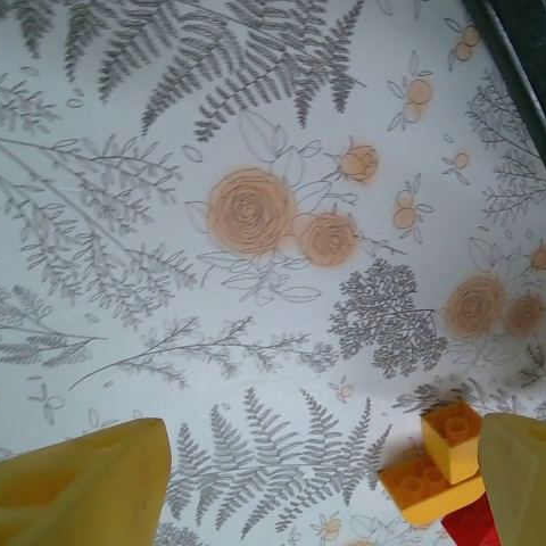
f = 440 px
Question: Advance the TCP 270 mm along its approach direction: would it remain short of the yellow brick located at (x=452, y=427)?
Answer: nope

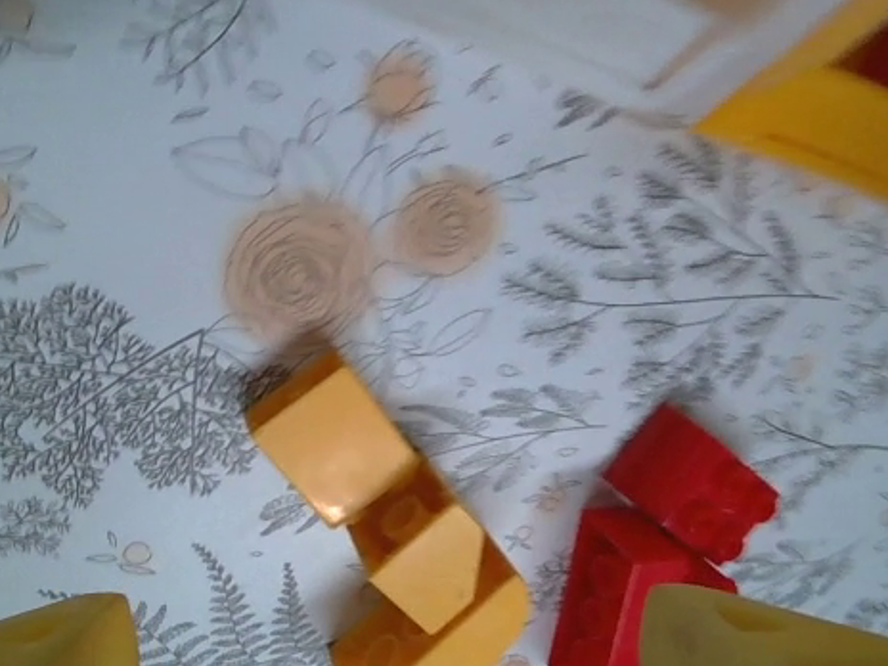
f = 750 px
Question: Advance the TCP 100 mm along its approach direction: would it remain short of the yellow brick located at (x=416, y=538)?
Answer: nope

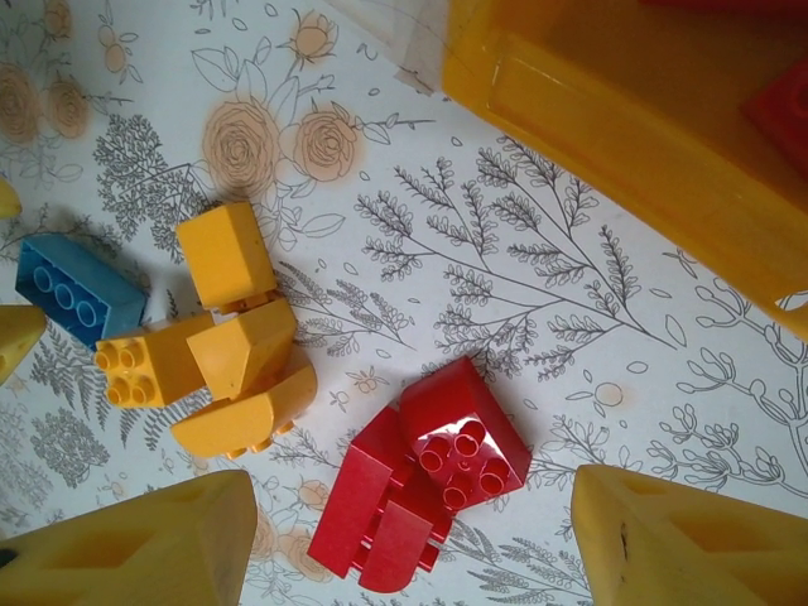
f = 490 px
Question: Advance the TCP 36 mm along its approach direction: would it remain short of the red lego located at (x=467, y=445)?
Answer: yep

